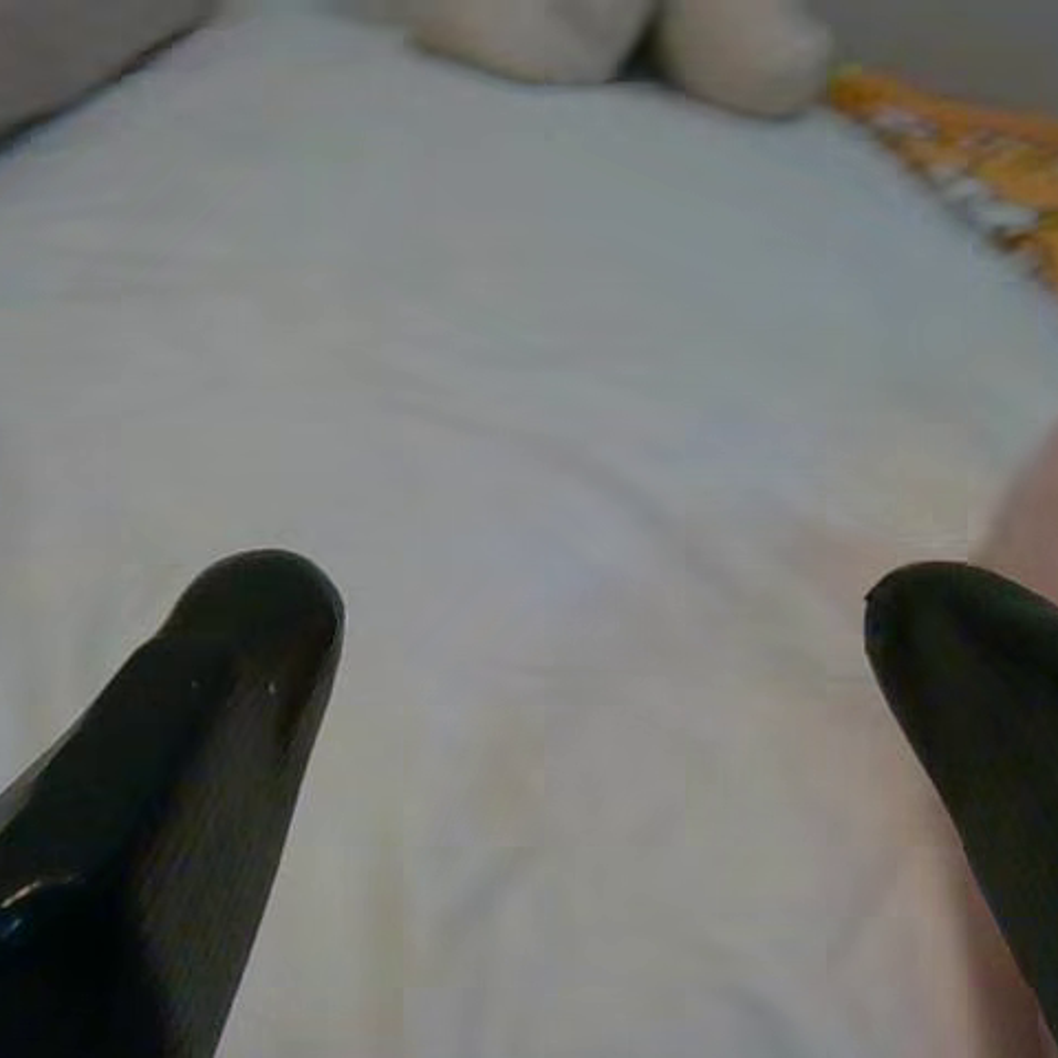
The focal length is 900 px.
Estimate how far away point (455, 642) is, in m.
0.326
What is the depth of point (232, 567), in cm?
9.9
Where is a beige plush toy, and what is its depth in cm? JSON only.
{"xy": [752, 56], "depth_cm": 100.5}
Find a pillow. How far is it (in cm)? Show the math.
Pixel: (547, 42)
Endpoints: (417, 41), (638, 41)
Span in pixels = 638 − 417 = 221 px
Actual span ≈ 25.2 cm
Distance from the camera = focal length × actual span ÷ span in pixels = 900 × 25.2 ÷ 221 = 102.6 cm
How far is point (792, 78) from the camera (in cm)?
102.5
